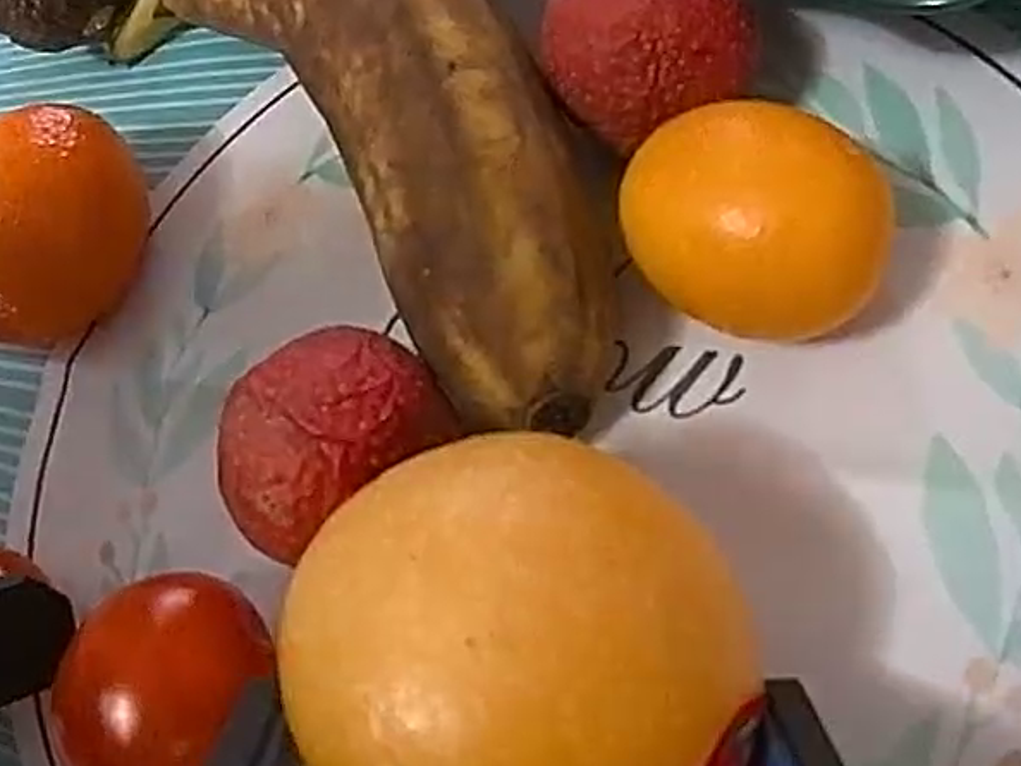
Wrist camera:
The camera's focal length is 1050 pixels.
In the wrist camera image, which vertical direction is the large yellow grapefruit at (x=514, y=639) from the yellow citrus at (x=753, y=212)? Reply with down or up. Down.
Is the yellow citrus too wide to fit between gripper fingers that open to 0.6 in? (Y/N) Y.
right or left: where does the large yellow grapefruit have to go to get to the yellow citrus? Right.
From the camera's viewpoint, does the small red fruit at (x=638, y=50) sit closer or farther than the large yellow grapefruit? Farther.
